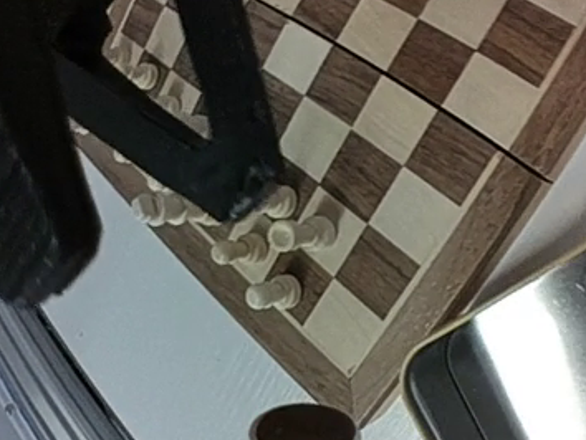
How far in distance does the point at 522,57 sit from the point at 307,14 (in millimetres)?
107

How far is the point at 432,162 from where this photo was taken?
0.229 metres

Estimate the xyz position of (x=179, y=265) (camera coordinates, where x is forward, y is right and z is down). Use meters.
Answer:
(0.348, -0.070, 0.028)

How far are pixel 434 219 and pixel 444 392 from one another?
0.075 m

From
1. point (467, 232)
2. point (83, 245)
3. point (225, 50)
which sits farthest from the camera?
point (467, 232)

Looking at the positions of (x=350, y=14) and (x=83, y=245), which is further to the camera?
(x=350, y=14)

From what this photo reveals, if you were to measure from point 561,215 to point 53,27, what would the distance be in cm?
20.2

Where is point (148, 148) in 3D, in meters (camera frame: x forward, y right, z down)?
(0.106, -0.028, -0.014)

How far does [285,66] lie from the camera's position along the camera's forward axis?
0.271 m

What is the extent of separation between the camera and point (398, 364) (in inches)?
9.42

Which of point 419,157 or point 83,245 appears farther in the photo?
point 419,157

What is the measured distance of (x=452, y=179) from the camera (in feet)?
0.738

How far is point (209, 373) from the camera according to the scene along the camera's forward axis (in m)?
0.335

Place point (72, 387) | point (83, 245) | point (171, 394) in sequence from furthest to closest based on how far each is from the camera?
point (72, 387) > point (171, 394) > point (83, 245)

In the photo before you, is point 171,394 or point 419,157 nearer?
point 419,157

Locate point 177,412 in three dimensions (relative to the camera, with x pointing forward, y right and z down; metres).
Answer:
(0.351, -0.075, 0.125)

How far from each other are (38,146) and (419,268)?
199 millimetres

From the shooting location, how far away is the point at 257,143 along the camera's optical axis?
96 mm

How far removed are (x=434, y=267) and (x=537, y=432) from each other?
90 millimetres

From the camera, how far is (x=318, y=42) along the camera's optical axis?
261mm

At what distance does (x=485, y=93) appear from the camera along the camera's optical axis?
0.216 meters

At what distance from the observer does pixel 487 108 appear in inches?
8.49

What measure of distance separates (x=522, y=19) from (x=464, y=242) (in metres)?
0.094
